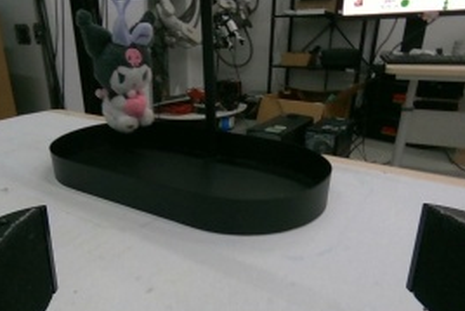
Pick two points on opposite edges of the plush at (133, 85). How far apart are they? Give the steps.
True size ≈ 11.2 cm
Edge pixels: (115, 21), (144, 125)
Size in the image = sqrt((144 - 115)^2 + (125 - 21)^2) = 108 px
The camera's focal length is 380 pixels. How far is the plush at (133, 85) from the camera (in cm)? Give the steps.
Depth = focal length * true size / size in the image = 380 * 11.2 / 108 = 39.4 cm
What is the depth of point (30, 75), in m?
2.223
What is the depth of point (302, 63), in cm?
292.3
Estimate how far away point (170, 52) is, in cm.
325.3
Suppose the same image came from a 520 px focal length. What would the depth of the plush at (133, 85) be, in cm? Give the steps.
Depth = focal length * true size / size in the image = 520 * 11.2 / 108 = 53.9 cm
